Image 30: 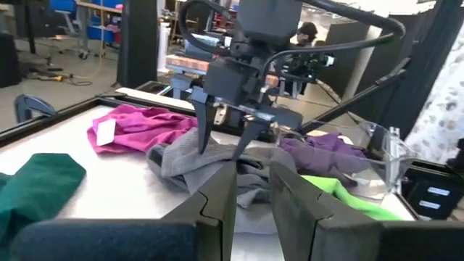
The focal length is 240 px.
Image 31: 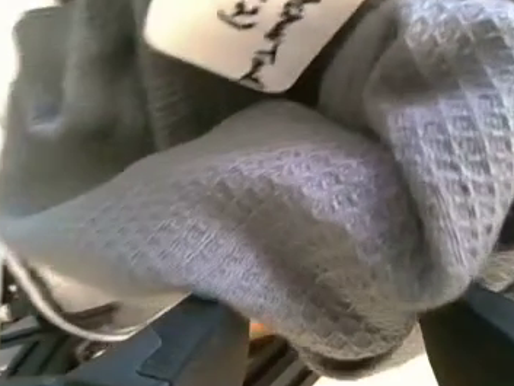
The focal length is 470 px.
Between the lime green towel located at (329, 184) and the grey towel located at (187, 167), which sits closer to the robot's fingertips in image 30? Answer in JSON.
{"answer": "grey towel"}

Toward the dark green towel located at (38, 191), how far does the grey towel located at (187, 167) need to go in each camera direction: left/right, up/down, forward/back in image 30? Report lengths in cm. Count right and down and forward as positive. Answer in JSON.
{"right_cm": -14.9, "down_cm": 1.2, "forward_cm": -9.7}

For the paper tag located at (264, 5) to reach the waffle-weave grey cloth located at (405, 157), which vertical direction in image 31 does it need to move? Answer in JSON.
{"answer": "down"}

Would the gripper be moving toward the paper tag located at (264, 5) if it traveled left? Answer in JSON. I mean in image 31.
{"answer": true}

